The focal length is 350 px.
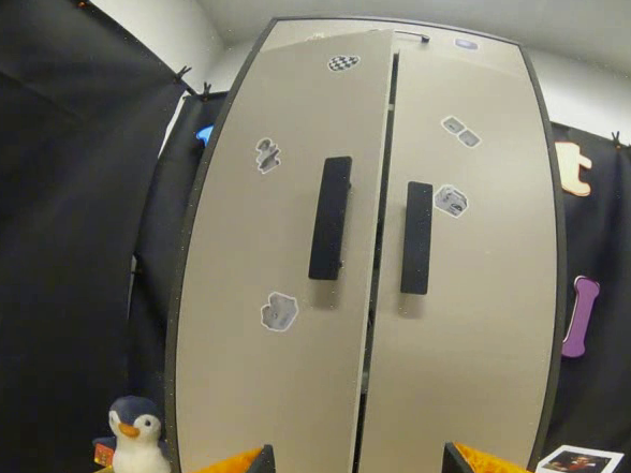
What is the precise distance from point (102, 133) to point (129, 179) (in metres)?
0.207

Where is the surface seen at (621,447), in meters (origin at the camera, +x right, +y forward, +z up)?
(1.161, 0.678, -0.862)

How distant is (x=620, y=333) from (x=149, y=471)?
4.579ft

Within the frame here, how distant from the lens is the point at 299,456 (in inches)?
13.81

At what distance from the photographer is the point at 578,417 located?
75.6 cm

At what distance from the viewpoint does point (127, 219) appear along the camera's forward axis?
96.3 cm

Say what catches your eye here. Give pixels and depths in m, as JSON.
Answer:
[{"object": "plush penguin", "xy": [138, 443], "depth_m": 0.432}]

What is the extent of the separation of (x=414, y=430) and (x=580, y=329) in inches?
34.67

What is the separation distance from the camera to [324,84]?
49.7 cm

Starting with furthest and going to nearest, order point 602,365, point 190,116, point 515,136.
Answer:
1. point 190,116
2. point 602,365
3. point 515,136

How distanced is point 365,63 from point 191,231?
0.390m

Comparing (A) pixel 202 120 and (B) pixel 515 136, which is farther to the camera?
(A) pixel 202 120

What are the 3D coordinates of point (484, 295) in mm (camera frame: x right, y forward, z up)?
(203, 378, -76)

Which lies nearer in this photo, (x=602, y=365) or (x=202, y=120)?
(x=602, y=365)

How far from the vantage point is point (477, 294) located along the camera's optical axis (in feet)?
1.243

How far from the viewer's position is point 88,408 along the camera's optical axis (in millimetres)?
682

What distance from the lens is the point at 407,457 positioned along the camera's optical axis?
340mm

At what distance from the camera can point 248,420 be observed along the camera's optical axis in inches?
14.99
